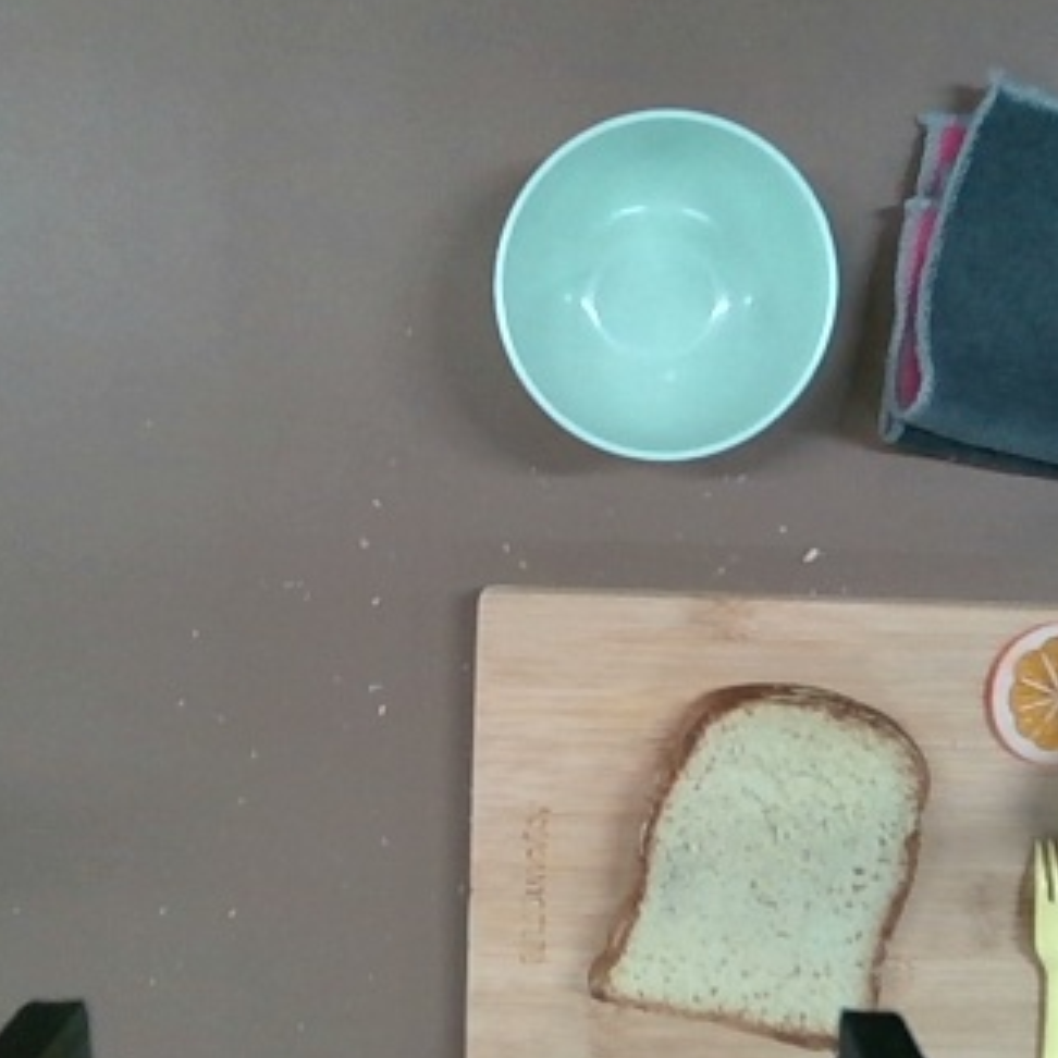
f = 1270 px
Q1. Determine the physical width of the bread slice. In cm, please. Return JSON.
A1. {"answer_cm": 10.9}

Q2. Need depth of the cutting board from the camera. In cm, please. Return JSON.
A2. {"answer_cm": 50.2}

Q3. What's the 3D distance the bread slice at pixel column 782, row 837 to the cutting board at pixel column 592, row 674 in cm? Return JSON.
A3. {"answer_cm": 9.9}

